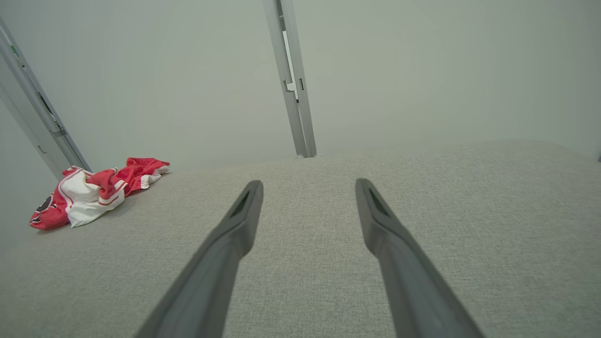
How far into the scene is the surface at 287,289, counting from the camera? Round it. Tell me briefly. Approximately 9 inches.
More than 20 inches between the camera and the surface at 121,315? no
So how far is the surface at 264,70 from the surface at 204,274? Round it. Tell me briefly. Roughly 30 inches in a straight line.
Report the depth value at the surface at 126,101. Round it. Tell me briefly. About 33 inches from the camera.
Depth reading at the surface at 79,211? Round it. Answer in a sentence. The camera is 17 inches from the surface at 79,211.
So how far is the surface at 126,101 from the surface at 206,180? Round it. Answer in a sentence. I get 26 inches.
